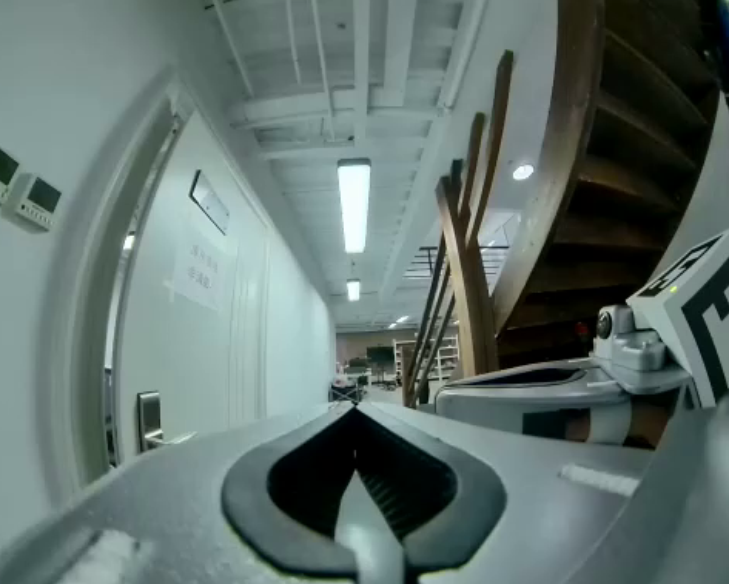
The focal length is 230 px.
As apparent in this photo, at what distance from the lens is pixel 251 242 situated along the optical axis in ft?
3.80

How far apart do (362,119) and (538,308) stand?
144.3 centimetres

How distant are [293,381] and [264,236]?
3.897 feet

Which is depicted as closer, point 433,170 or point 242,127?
point 242,127

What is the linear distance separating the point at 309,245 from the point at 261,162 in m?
1.45

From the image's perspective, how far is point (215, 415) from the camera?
2.281ft

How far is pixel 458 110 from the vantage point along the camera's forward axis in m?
0.97

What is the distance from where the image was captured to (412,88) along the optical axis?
102.2cm

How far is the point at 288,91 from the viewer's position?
81.0cm

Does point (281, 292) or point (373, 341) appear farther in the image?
point (373, 341)

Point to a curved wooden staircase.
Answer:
[624,211]

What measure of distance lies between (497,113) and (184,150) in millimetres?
1291

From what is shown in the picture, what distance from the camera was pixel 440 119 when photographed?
1122mm

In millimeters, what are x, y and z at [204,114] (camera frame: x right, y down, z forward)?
(-604, -689, 646)

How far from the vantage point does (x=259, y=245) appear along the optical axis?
127.8 centimetres

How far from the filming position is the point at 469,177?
119.4cm

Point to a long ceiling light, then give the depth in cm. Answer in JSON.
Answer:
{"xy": [355, 202], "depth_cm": 148.4}

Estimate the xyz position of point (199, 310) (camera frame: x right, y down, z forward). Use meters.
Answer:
(-0.550, 0.062, 0.670)

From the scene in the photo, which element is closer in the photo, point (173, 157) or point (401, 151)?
point (173, 157)
